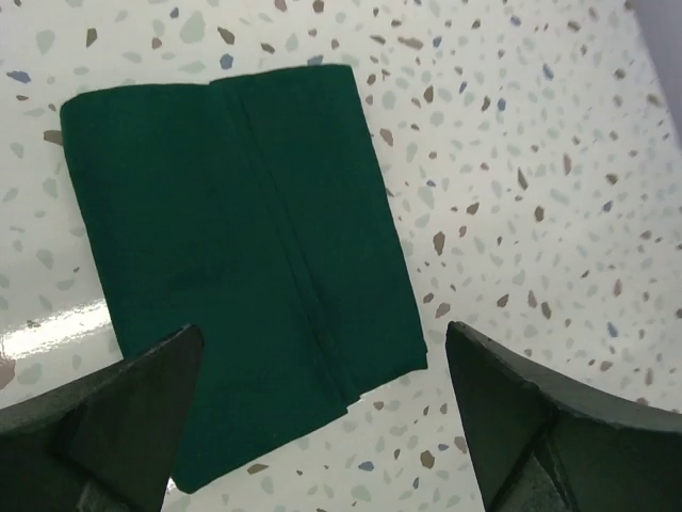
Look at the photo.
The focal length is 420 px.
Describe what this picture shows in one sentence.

A dark green piece of cloth lies on a pale speckled surface, with two dark gripper fingers reaching in from the bottom corners.

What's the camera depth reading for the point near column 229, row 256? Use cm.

Approximately 36.1 centimetres.

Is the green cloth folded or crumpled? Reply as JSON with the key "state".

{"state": "folded"}

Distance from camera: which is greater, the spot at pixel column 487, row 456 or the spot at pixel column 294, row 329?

The spot at pixel column 294, row 329.

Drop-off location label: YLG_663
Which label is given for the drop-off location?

YLG_663

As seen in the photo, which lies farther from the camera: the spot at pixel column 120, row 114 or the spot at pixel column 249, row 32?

The spot at pixel column 249, row 32.

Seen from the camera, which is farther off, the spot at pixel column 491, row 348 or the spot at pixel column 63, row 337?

The spot at pixel column 63, row 337.

